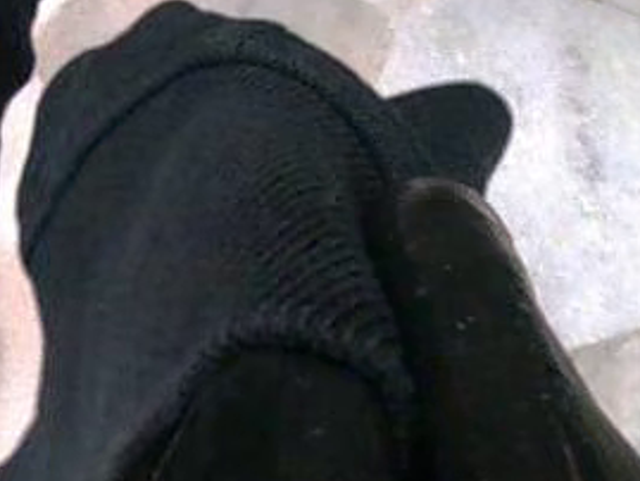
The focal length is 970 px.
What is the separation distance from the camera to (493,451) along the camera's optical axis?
59mm

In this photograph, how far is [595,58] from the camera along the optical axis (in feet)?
2.755

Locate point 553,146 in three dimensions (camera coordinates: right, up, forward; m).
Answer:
(0.183, 0.073, 0.805)

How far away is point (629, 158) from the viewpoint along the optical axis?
81.2 centimetres

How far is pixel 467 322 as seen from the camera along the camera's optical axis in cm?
6.7

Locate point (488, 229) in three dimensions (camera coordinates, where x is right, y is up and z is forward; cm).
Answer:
(1.4, 0.1, 8.2)

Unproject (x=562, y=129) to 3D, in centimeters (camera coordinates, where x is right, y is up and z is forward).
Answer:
(19.2, 8.7, 81.1)

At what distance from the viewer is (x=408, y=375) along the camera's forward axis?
2.53 inches

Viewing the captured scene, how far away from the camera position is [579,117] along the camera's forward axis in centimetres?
81.8

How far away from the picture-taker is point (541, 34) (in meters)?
0.839

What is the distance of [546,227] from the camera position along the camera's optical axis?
0.779 m

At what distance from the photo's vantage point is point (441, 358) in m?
0.064
